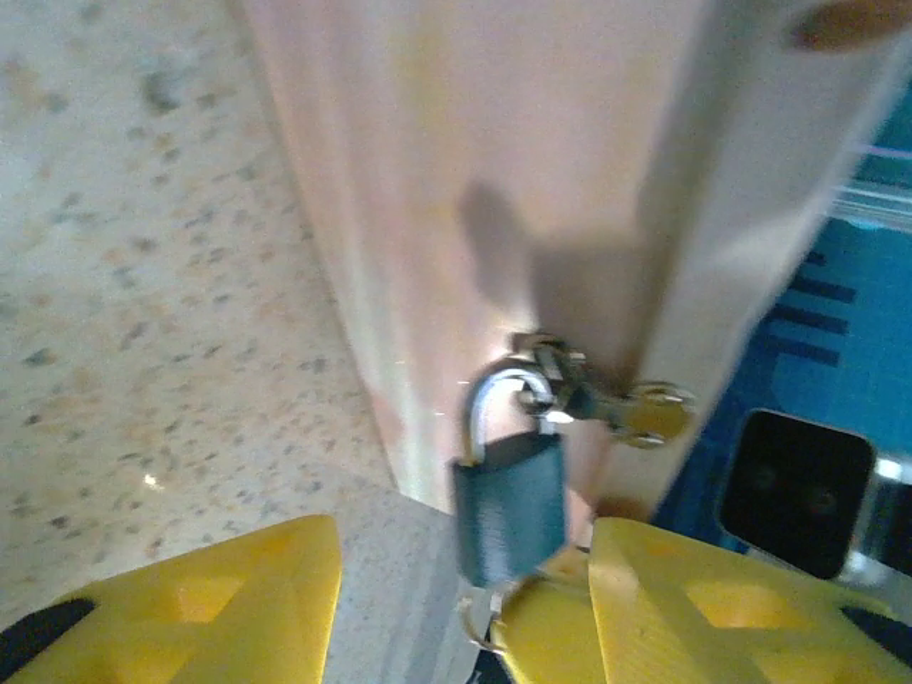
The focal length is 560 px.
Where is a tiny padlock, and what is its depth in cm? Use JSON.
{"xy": [508, 480], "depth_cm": 10.5}
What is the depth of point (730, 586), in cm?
7.0
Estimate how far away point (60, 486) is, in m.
0.080
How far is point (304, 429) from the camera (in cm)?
13.8
